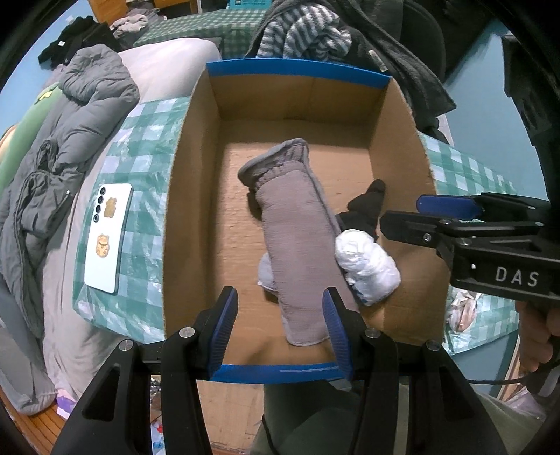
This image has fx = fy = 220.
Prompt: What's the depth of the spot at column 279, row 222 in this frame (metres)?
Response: 0.19

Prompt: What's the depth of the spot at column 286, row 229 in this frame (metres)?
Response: 0.19

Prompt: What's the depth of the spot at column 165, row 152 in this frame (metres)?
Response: 0.27

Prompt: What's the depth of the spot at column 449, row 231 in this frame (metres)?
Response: 0.08

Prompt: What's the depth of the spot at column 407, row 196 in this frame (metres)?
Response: 0.20

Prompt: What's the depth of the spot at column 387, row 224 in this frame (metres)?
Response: 0.12

